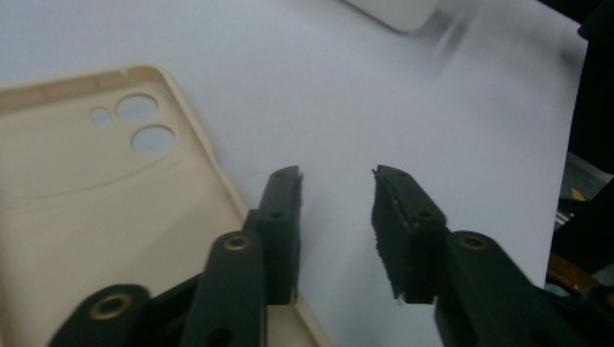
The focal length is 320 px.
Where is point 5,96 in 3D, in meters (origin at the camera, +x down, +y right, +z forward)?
(-0.032, -0.123, 0.127)

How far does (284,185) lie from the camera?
9.3 cm

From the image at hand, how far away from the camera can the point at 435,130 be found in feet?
0.64

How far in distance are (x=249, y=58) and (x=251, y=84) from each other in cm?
2.3

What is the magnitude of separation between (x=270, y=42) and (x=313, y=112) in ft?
0.20

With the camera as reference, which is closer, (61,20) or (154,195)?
(154,195)

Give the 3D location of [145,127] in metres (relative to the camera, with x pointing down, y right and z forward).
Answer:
(-0.021, -0.074, 0.143)

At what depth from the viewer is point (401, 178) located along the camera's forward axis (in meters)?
0.10

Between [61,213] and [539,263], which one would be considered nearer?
[61,213]

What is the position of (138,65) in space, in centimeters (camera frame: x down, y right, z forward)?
(-5.4, -8.4, 15.6)

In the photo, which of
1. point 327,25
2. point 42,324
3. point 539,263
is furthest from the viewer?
point 327,25

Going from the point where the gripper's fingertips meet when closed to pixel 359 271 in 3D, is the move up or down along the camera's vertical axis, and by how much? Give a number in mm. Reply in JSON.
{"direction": "down", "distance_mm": 33}

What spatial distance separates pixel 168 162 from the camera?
5.35 inches

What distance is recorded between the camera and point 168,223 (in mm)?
122

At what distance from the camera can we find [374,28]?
24.3cm

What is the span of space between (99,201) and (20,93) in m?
0.06

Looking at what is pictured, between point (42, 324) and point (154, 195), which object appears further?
point (154, 195)

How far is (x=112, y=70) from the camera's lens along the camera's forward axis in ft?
0.49

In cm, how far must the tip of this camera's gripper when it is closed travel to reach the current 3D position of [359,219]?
3.7

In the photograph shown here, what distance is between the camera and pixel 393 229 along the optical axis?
0.09m

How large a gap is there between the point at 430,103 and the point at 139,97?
0.17 metres

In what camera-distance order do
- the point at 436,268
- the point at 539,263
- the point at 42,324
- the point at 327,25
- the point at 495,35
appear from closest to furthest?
the point at 436,268 → the point at 42,324 → the point at 539,263 → the point at 327,25 → the point at 495,35

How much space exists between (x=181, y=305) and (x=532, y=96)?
0.944ft

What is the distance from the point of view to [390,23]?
241 millimetres

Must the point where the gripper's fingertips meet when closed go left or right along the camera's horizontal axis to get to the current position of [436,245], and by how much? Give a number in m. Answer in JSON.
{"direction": "right", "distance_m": 0.021}

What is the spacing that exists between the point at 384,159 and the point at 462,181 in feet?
0.16

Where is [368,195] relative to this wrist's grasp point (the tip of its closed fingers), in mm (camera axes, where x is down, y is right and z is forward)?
(3, 20, 40)
